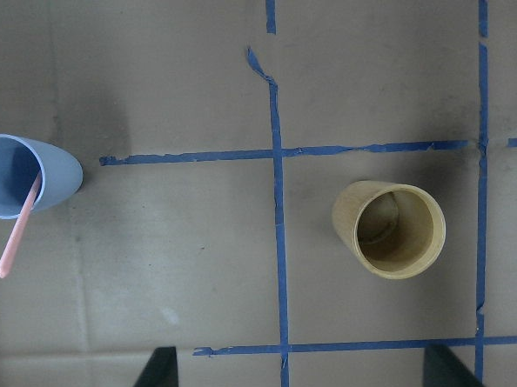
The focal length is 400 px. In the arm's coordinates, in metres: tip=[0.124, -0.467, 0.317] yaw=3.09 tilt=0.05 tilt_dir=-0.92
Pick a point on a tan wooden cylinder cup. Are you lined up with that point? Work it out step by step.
Tan wooden cylinder cup: pixel (390, 230)
Spot straight below the gripper: (287, 242)
Offset right in the picture ~ 0.118 m
Offset up in the picture ~ 0.014 m
Picture right, in the arm's axes = (cos(yaw), sin(yaw)) = (cos(3.09), sin(3.09)) = (-0.999, 0.052)
Picture up, in the arm's axes = (-sin(yaw), cos(yaw)) = (-0.052, -0.999)
Move = offset right * picture right + offset up * picture up = 0.118 * (-0.999, 0.052) + 0.014 * (-0.052, -0.999) = (-0.119, -0.008) m
Target = tip + move = (0.124, -0.467) + (-0.119, -0.008) = (0.005, -0.475) m
Length of the move = sqrt((-0.119)**2 + (-0.008)**2) = 0.119 m
Lined up (within 0.02 m)? 0.119 >= 0.02, so no
